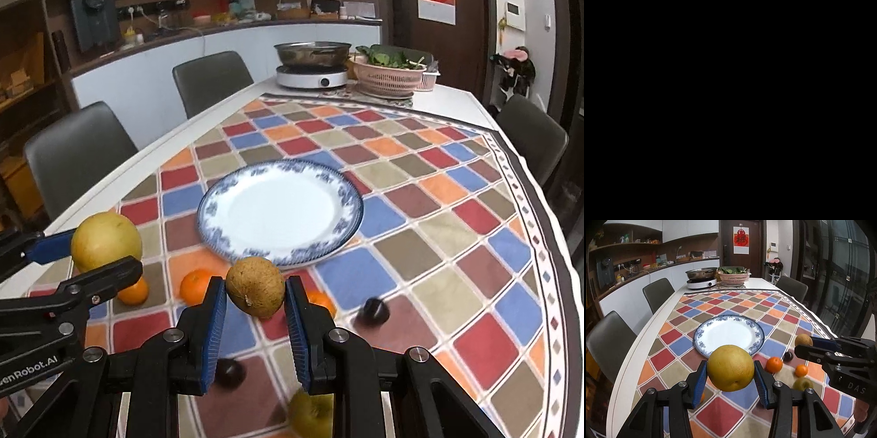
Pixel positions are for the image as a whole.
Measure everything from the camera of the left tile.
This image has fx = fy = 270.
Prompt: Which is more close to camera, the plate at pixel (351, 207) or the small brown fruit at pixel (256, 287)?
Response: I'd say the small brown fruit.

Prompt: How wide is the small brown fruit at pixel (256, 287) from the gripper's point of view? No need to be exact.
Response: I'd estimate 3 cm.

